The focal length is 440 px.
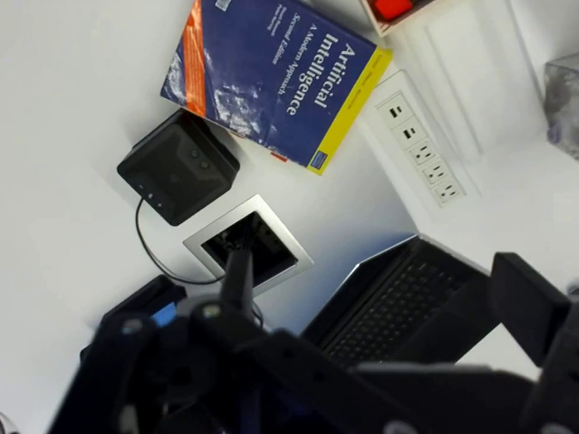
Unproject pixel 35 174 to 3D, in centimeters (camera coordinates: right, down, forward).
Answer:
(-39.4, -6.6, 68.7)

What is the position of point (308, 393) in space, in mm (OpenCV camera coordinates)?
(3, 32, 80)

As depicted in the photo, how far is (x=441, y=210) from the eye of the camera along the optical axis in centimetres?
71.2

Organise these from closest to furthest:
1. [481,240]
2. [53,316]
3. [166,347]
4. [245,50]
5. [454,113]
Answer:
1. [166,347]
2. [245,50]
3. [454,113]
4. [481,240]
5. [53,316]

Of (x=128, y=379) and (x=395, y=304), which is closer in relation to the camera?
(x=128, y=379)

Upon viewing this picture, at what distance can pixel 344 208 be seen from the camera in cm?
71.6

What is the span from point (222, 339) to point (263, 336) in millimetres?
11

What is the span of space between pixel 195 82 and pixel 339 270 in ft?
1.307

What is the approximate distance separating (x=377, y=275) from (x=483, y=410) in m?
0.703

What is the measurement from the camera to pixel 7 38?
0.587 meters

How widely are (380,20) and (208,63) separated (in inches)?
8.70

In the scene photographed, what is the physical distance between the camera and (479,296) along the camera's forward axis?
0.787m

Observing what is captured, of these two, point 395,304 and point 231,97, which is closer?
point 231,97

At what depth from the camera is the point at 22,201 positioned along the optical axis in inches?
28.08

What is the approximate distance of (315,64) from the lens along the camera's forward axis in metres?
0.562

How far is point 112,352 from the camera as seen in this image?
0.320 feet

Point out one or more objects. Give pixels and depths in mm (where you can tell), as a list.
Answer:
- open laptop [404, 301]: 797 mm
- power strip [417, 138]: 653 mm
- table cable well [283, 231]

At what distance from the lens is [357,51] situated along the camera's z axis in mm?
551
